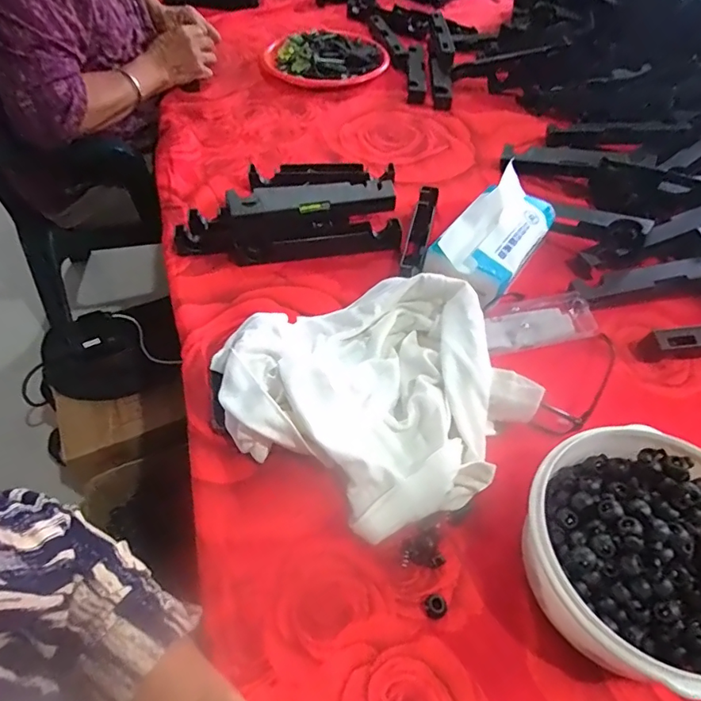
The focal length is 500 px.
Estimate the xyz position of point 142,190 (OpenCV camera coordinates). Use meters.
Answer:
(-0.361, -0.277, 0.859)

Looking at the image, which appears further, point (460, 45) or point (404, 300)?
point (460, 45)

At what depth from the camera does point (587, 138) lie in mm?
724

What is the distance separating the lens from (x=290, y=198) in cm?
59.5

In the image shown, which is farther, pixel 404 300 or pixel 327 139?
pixel 327 139

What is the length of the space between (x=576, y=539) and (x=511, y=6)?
116.1 cm

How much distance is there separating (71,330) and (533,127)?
82.0cm

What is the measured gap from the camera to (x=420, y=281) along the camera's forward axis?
50.0 cm

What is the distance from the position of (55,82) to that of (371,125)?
43.6 cm

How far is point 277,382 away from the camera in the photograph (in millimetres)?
449

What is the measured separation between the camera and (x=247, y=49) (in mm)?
931

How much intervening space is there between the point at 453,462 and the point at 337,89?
2.289 ft

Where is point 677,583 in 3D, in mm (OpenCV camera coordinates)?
(218, 155, 331)

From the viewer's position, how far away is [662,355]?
0.491 meters

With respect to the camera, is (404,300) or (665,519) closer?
(665,519)

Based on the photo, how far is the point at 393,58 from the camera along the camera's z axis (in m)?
0.876

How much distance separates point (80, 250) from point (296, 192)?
21.32 inches

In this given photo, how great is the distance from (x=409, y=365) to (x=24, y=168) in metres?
0.683

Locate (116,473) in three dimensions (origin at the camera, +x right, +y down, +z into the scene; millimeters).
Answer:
(-351, 185, 745)

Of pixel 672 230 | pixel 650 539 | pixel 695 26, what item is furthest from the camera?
pixel 695 26

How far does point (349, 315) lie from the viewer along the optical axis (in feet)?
1.661

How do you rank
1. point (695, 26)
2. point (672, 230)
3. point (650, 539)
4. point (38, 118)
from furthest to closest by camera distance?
1. point (695, 26)
2. point (38, 118)
3. point (672, 230)
4. point (650, 539)

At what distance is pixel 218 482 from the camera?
414mm
